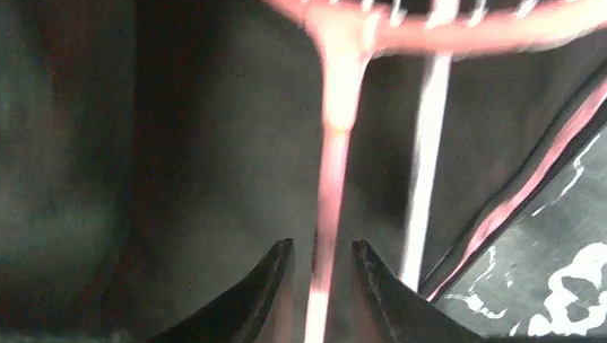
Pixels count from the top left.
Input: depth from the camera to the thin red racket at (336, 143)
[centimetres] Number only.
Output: 15.3
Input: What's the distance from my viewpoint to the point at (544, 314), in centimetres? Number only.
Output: 19.7
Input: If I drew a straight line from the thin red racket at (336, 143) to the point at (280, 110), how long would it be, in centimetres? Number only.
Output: 7.3
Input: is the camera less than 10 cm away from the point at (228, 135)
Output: no
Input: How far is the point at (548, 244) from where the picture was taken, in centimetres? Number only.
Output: 18.9
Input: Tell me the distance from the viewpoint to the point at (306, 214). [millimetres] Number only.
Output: 232
